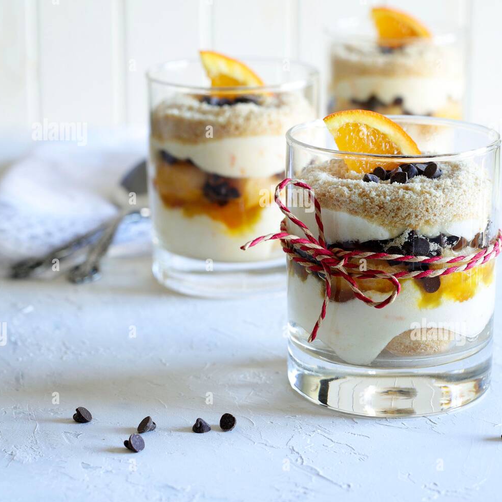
the glass of layered dessert at (392, 261) breadth	0.090 m
deeper object, the silver spoon at (87, 237) vs the red and white twine	The silver spoon
